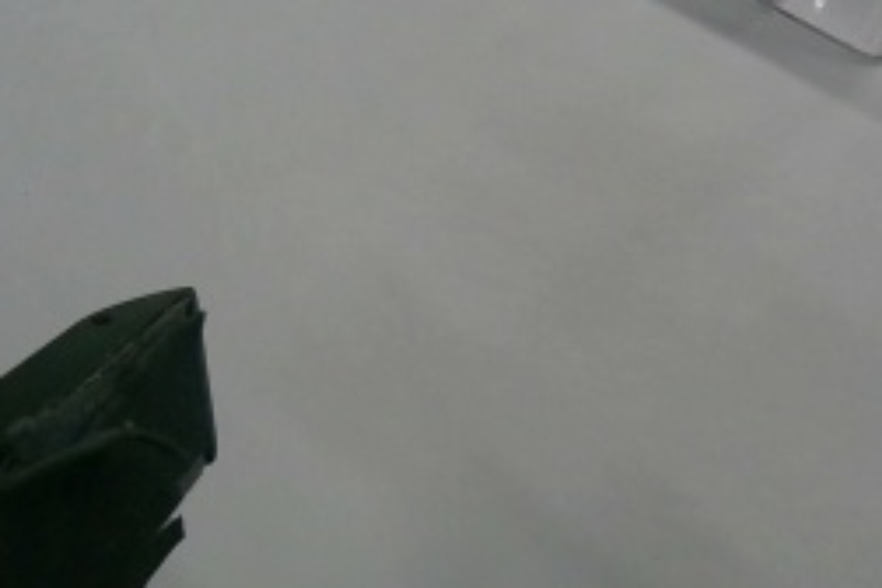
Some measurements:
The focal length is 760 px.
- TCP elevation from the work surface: 7.8 centimetres
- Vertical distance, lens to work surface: 17.8 centimetres
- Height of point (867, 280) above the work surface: 0.0 centimetres
